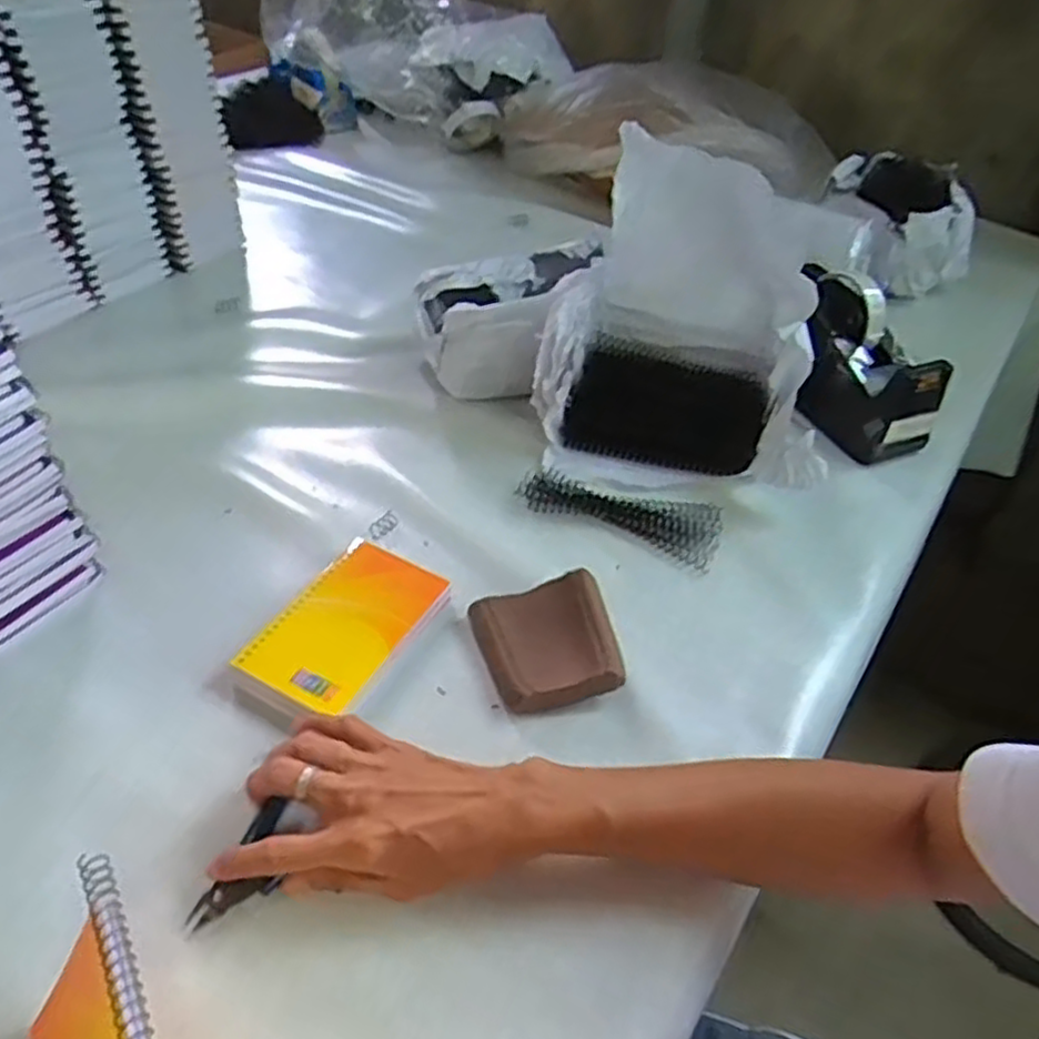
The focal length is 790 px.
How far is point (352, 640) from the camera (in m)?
0.508
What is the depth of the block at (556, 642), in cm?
52.1
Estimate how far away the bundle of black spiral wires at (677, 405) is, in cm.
69.2
